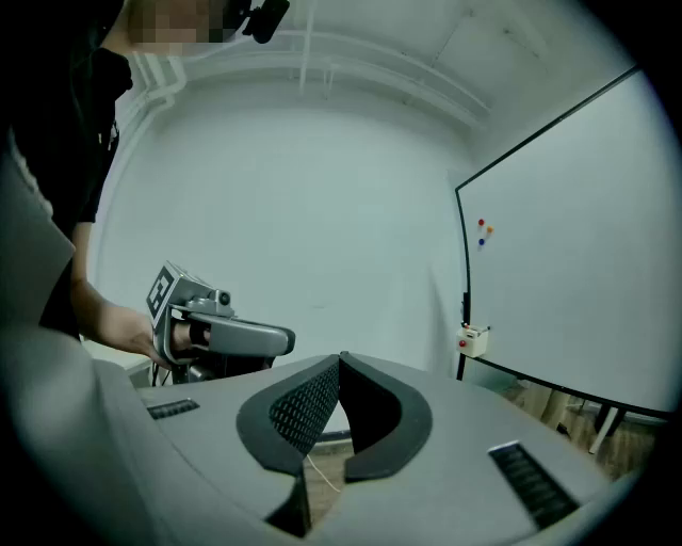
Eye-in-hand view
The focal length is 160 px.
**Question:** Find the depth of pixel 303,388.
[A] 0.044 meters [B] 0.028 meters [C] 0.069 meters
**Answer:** C

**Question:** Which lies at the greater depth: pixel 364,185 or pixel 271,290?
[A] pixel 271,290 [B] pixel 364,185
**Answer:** B

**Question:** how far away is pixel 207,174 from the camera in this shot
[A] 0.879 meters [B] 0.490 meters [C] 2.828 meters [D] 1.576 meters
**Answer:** A

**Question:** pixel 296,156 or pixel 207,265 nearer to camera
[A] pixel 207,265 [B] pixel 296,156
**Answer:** A

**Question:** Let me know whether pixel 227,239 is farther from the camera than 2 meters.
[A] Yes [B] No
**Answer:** B

